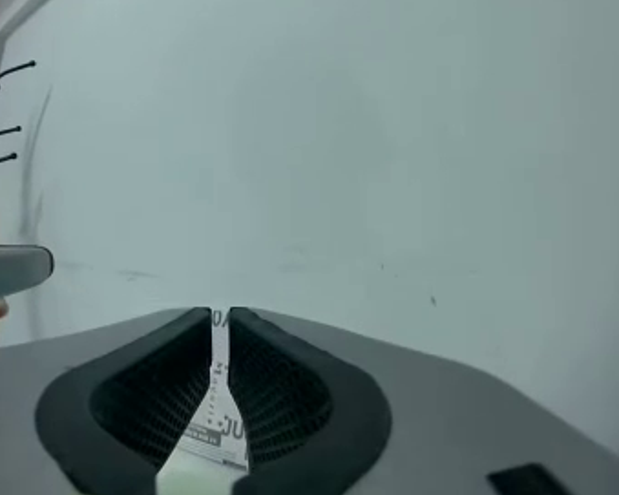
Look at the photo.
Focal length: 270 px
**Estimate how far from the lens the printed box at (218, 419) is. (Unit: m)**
0.425 metres.

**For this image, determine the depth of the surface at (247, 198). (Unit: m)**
0.472 metres.

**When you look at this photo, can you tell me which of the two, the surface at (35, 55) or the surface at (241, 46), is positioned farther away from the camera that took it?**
The surface at (35, 55).

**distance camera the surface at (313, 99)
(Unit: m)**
0.429 metres.

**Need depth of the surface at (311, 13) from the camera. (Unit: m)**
0.402 metres.

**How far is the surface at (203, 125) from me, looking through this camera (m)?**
0.463 metres.

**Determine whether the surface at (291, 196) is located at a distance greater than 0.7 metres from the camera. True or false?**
False.

